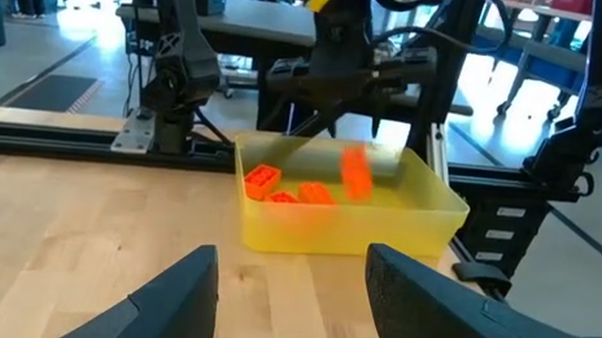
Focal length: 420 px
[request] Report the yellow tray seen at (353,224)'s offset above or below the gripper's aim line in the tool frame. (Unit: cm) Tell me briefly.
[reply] Move 12 centimetres down.
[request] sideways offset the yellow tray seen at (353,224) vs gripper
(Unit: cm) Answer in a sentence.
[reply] The side-to-side move that centers the gripper on the yellow tray seen at (353,224) is 10 centimetres to the right.
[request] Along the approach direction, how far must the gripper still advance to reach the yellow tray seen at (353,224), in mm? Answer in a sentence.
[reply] The fingertips would come level with the yellow tray seen at (353,224) after a forward move of 312 millimetres.
